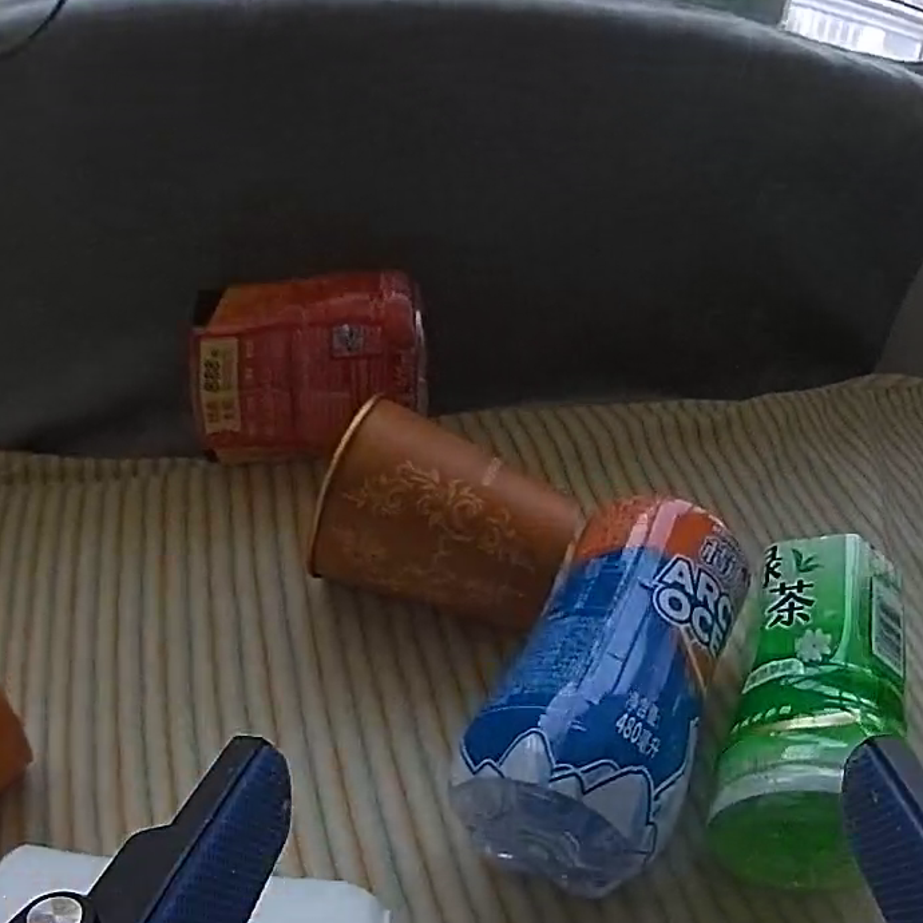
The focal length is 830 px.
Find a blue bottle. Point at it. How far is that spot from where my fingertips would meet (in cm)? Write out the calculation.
Where the fingertips would meet: pixel (567, 739), depth ≈ 13.1 cm
Blue bottle: pixel (611, 693), depth ≈ 22.1 cm
Forward = object depth − fingertip depth = 22.1 − 13.1 = 9.0 cm
Right of the fingertips ≈ 1.2 cm
Down from the fingertips ≈ 1.1 cm
Distance = √(forward² + right² + down²) = √(9.0² + 1.2² + 1.1²) = 9.1 cm
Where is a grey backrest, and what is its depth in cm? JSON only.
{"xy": [317, 171], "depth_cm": 31.9}
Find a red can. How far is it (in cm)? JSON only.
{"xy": [317, 365], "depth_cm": 31.3}
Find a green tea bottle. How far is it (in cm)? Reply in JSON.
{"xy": [812, 706], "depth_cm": 23.1}
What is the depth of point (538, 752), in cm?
20.7
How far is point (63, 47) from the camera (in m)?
0.238
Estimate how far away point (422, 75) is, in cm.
31.0
